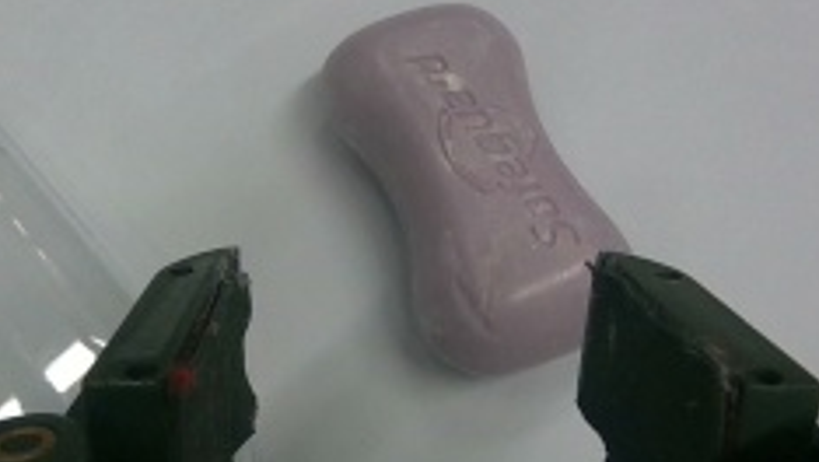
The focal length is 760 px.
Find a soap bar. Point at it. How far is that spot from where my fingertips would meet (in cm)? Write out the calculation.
Where the fingertips would meet: pixel (411, 338), depth ≈ 11.4 cm
Soap bar: pixel (481, 190), depth ≈ 16.5 cm
Ahead = object depth − fingertip depth = 16.5 − 11.4 = 5.1 cm
Right of the fingertips ≈ 2.0 cm
Down from the fingertips ≈ -2.9 cm
Distance = √(ahead² + right² + down²) = √(5.1² + 2.0² + (-2.9)²) = 6.2 cm
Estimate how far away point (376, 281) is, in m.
0.190
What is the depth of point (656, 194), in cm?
20.3
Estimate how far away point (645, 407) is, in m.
0.086
